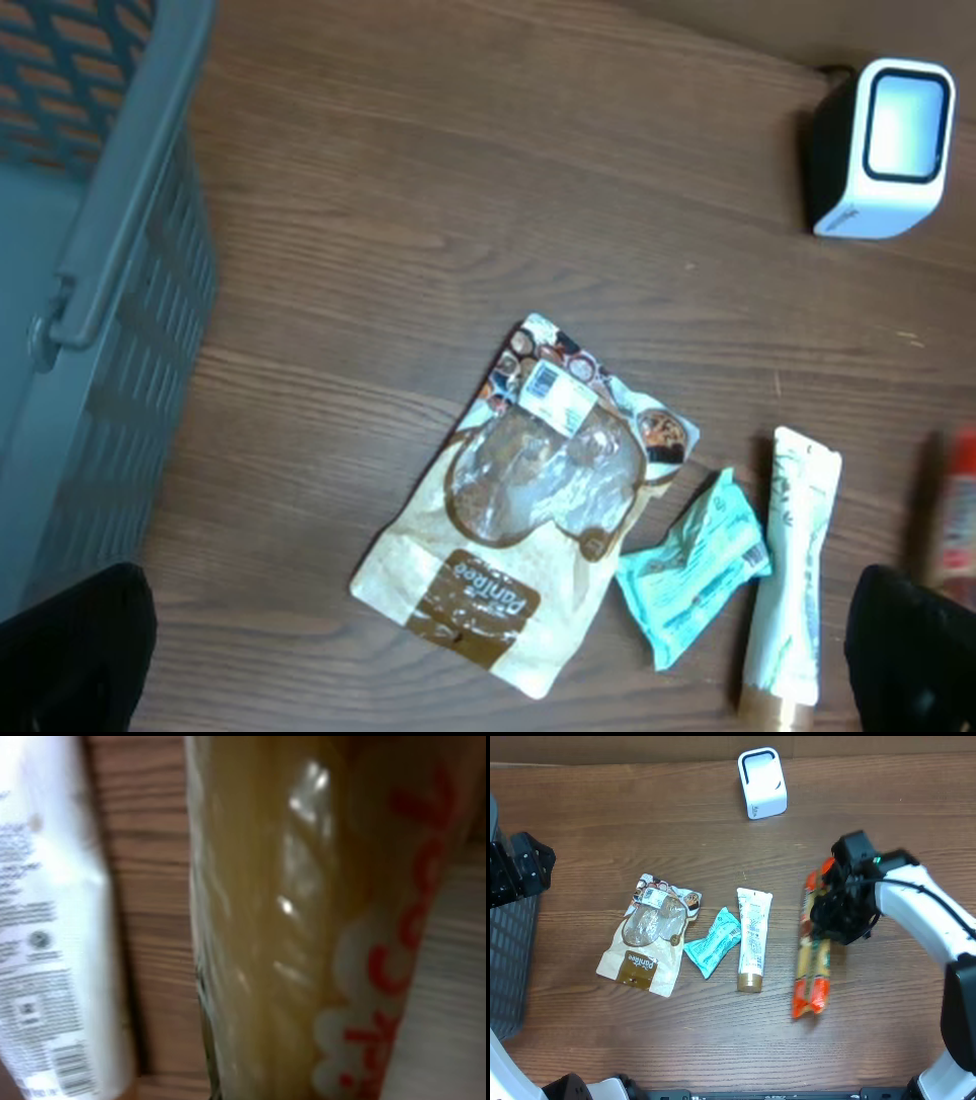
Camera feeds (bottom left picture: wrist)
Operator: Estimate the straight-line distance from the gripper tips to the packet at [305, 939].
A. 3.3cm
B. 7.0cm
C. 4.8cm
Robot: C
